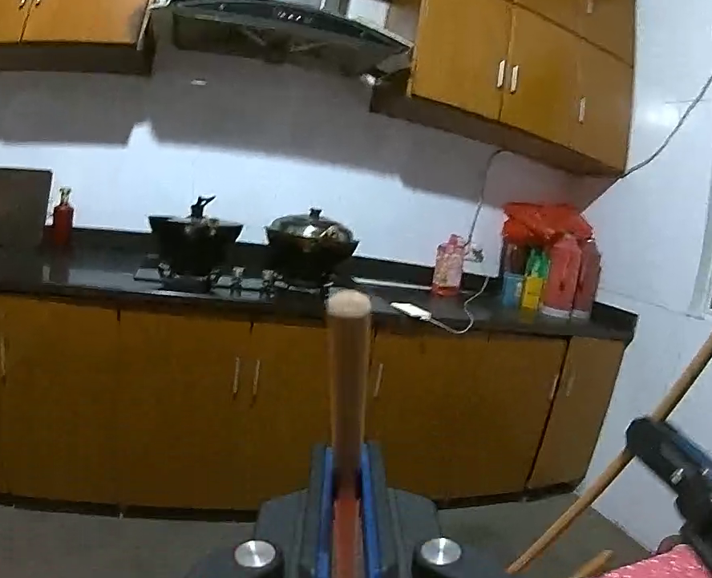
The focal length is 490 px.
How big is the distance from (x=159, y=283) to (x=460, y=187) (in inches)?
53.34

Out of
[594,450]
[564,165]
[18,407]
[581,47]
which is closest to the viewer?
[18,407]

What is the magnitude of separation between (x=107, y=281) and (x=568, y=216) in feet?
6.208

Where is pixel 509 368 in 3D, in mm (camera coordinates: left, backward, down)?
(-546, -1674, 274)

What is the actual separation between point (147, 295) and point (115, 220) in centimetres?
62.9

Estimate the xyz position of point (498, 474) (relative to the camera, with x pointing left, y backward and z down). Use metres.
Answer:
(-0.561, -1.771, 0.716)

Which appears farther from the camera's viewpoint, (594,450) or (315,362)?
(594,450)

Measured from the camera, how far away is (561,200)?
7.615 ft

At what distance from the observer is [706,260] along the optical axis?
5.170ft

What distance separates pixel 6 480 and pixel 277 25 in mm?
1652

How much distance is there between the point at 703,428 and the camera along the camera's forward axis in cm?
144.5

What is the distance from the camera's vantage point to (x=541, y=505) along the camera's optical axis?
1.856 m

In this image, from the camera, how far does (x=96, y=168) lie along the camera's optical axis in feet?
5.340

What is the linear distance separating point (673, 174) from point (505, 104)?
0.786m

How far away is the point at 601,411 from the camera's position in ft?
6.237

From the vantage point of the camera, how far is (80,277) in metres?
1.242

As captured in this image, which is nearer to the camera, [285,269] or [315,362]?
[315,362]

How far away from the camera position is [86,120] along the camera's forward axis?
5.192ft

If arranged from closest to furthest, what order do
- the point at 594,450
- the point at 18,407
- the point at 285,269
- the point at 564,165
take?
the point at 18,407 → the point at 285,269 → the point at 594,450 → the point at 564,165

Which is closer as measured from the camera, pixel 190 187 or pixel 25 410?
pixel 25 410

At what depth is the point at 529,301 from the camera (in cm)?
205.5

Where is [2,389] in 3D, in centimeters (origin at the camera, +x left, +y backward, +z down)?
(101.7, -112.8, 26.2)

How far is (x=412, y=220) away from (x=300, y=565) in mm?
2041
